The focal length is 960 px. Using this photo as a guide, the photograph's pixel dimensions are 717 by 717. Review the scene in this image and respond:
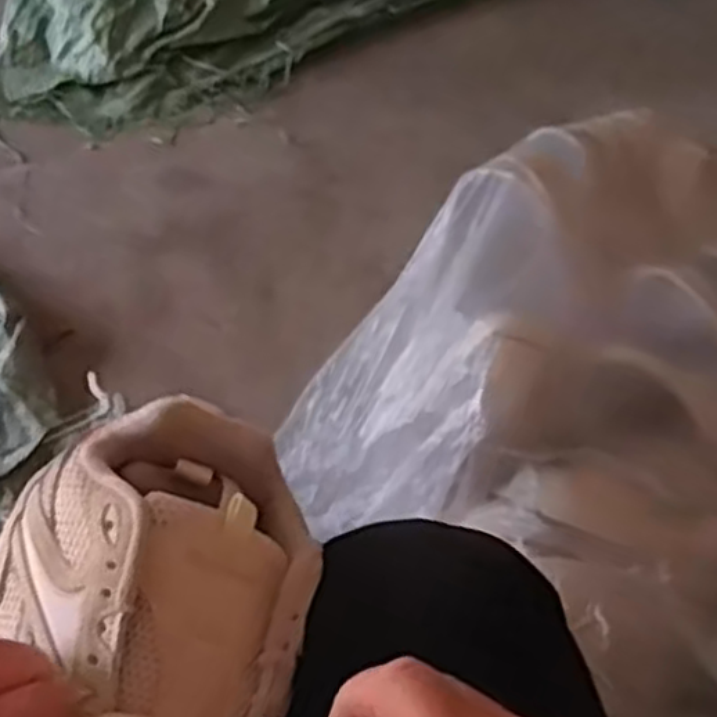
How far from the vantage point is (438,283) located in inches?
28.54

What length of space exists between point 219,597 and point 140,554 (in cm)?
3.5

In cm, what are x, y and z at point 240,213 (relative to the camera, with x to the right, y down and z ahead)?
(-11.9, -14.0, 95.0)

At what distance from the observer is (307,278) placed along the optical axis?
0.92 m

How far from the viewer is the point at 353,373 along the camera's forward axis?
735 mm

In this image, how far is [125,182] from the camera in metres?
0.95

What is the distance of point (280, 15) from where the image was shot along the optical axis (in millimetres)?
1011

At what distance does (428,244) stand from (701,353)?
20.9cm

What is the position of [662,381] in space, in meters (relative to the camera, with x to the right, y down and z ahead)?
(0.202, 0.018, 0.669)

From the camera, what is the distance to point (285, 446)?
0.74m

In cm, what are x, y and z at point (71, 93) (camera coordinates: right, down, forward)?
(-29.5, -26.8, 97.9)

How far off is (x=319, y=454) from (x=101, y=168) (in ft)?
1.35

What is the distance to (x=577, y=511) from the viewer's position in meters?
0.64

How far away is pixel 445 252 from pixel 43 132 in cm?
47.2

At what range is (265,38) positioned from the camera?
1005 mm

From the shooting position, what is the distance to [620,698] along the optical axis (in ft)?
1.83
